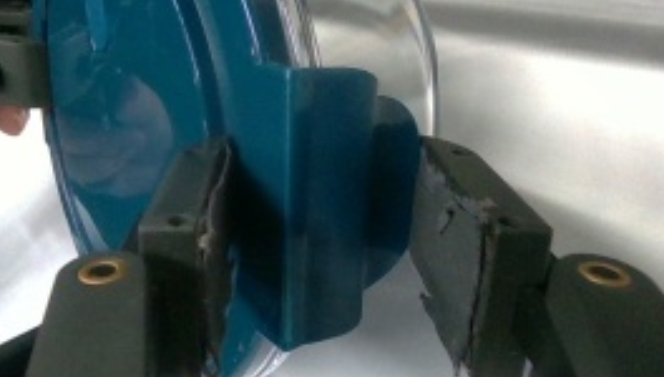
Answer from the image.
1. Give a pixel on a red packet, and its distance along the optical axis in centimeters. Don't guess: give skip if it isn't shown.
skip
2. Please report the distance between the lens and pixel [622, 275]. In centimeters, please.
7.5 centimetres
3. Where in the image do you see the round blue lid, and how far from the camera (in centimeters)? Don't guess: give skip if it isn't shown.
[149, 71], 12.4 centimetres
